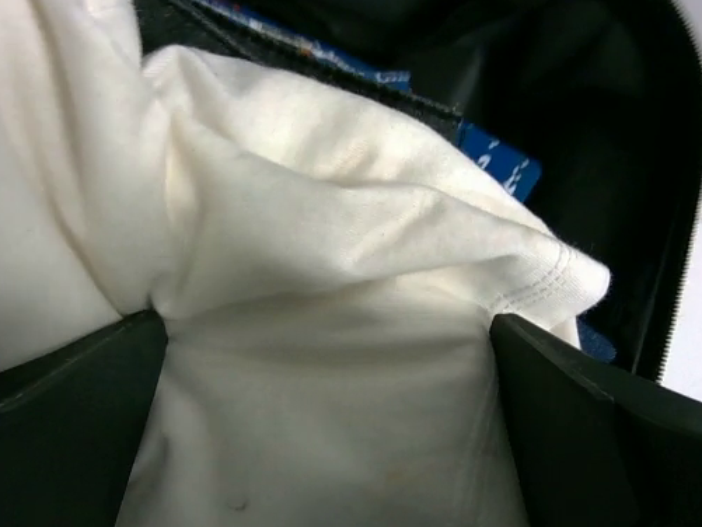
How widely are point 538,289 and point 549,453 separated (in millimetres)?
38

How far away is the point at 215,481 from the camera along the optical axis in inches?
4.86

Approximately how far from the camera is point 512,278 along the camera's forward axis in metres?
0.13

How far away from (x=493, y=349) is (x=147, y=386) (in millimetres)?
85

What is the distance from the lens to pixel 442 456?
0.406 feet

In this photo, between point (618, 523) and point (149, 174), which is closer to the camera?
point (618, 523)

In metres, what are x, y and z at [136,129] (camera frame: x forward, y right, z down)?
(0.112, -0.044, -0.028)

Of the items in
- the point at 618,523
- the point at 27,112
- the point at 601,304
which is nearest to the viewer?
the point at 618,523

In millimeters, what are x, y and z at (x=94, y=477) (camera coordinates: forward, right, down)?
(111, -53, 44)

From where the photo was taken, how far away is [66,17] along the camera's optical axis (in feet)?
0.35

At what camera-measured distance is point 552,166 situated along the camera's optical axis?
240mm

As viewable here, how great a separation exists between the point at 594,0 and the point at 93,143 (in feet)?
0.69

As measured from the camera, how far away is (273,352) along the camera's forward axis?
0.424 ft

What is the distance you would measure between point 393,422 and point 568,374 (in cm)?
4.2

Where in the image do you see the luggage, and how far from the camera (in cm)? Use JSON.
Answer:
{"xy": [565, 76], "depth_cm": 24.3}

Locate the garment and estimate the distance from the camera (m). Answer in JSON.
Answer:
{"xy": [313, 384], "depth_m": 0.128}

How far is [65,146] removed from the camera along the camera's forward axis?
112 millimetres

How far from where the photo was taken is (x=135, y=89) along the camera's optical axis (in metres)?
0.11

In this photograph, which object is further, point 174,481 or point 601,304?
point 601,304
